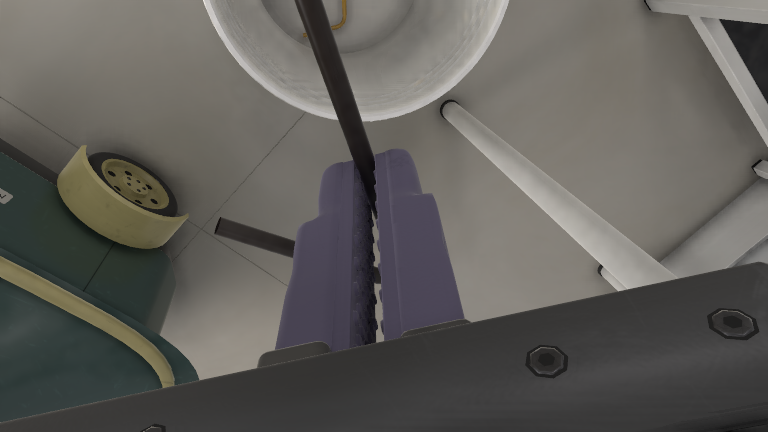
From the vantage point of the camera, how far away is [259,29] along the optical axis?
548 mm

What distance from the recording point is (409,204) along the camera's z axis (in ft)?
0.38

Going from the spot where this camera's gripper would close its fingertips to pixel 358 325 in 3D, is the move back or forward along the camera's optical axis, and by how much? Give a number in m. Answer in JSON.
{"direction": "back", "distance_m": 0.057}

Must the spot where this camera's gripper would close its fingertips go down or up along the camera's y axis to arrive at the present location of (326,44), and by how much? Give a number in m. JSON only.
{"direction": "up", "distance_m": 0.030}

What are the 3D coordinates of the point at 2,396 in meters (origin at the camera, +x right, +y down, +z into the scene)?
(-0.329, 0.155, 0.430)

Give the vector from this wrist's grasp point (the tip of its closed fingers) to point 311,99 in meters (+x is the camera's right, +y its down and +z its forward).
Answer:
(-0.067, -0.103, 0.329)

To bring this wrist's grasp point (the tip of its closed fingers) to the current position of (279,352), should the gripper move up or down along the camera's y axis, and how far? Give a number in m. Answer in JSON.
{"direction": "down", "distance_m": 0.032}

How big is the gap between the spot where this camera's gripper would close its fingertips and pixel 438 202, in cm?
67.6

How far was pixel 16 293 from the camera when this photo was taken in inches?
18.66

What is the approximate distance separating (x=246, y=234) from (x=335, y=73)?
0.06 metres

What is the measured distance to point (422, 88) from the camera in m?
0.50

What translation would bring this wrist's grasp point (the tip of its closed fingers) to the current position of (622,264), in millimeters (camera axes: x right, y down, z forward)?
(168, 43, 193)

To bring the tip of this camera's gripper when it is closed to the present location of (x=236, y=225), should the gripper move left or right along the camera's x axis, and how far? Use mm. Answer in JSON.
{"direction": "left", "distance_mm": 43}

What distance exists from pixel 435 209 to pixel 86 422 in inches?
2.96

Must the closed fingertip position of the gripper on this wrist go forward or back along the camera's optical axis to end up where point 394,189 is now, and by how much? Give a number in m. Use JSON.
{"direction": "back", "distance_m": 0.027}

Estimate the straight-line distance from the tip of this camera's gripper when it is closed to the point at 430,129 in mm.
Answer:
629

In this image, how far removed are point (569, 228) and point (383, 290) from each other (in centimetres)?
34.9

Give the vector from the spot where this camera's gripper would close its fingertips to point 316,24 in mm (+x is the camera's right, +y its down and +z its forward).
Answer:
(-12, -34, -40)
